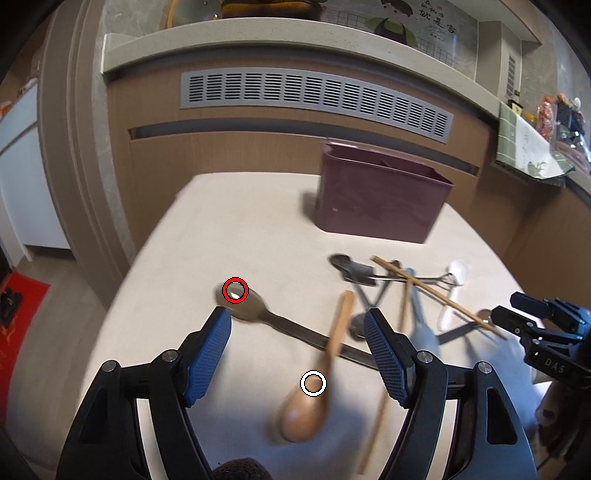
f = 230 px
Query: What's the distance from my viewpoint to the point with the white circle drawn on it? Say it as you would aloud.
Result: fourteen centimetres
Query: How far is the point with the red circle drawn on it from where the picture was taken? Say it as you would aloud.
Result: nineteen centimetres
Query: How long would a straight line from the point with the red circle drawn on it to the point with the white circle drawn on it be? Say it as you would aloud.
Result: ten centimetres
